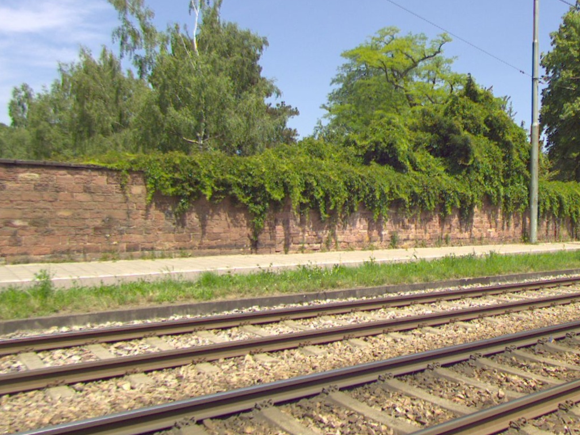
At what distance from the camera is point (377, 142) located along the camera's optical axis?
62.6 ft

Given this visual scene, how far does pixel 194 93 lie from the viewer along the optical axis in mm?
29482

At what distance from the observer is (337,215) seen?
17068 mm

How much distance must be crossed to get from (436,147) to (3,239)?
14.6m

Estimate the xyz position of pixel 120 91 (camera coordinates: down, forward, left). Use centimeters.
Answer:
(-816, 4025, 1115)

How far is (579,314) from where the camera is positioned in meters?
8.41

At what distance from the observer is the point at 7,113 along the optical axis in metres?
80.7

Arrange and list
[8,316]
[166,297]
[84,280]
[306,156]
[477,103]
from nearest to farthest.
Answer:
[8,316] → [166,297] → [84,280] → [306,156] → [477,103]

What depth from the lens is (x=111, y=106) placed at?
43251 mm

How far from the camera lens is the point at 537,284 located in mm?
11530

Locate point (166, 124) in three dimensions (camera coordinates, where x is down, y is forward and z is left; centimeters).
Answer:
(-445, 2946, 601)

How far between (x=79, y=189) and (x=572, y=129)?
34440mm

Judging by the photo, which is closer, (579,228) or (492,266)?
(492,266)

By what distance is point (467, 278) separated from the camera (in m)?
11.6

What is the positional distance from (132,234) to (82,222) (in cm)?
110

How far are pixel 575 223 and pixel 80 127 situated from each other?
33329mm

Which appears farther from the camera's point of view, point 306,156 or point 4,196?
point 306,156

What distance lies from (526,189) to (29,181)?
707 inches

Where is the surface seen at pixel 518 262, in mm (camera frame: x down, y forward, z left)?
(1069, 13309, -5576)

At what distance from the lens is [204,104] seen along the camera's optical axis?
2982 centimetres

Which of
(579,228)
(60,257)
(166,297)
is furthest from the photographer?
(579,228)

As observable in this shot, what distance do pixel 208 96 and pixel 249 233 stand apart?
15.7 m
